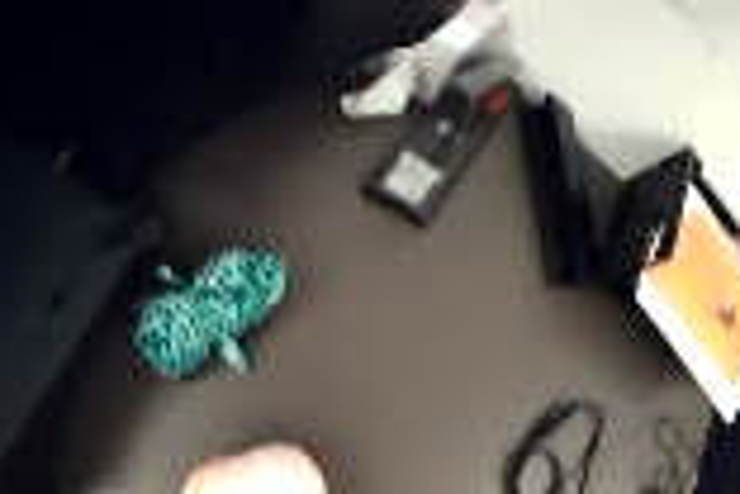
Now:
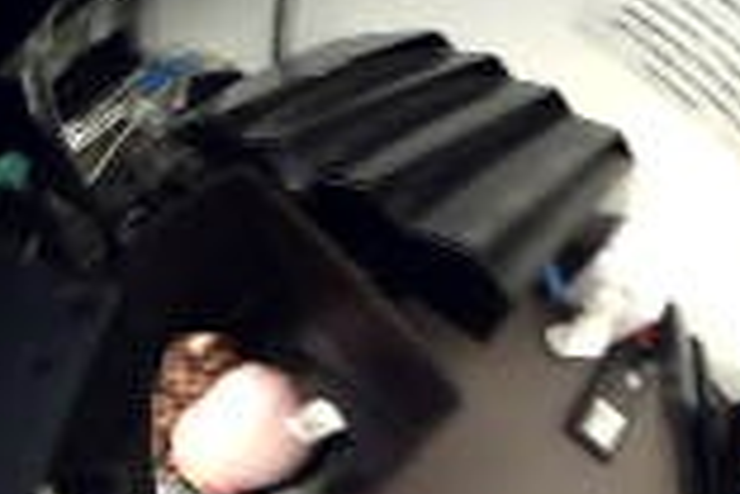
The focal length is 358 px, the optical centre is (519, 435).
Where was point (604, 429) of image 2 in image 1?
[414, 186]
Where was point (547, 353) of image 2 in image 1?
[342, 120]
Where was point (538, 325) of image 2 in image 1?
[331, 97]
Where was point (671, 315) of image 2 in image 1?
[513, 71]
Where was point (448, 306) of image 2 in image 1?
[173, 76]
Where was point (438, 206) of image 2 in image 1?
out of view
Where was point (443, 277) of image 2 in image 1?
out of view
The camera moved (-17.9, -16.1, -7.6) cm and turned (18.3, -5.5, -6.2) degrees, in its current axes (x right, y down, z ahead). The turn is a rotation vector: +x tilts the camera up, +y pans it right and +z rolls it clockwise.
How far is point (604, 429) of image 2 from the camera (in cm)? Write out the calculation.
Match in image 1: (414, 186)
Lens distortion: too large to triangulate
Estimated depth ~ 49.5 cm
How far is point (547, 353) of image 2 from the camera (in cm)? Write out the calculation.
Match in image 1: (342, 120)
Lens distortion: too large to triangulate
Estimated depth ~ 51.4 cm
